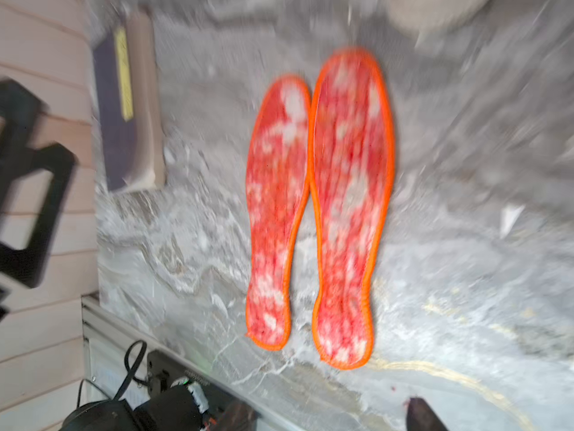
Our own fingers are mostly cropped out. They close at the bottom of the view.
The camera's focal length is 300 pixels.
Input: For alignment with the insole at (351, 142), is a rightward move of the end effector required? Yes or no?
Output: yes
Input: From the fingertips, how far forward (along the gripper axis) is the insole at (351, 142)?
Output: 19.1 centimetres
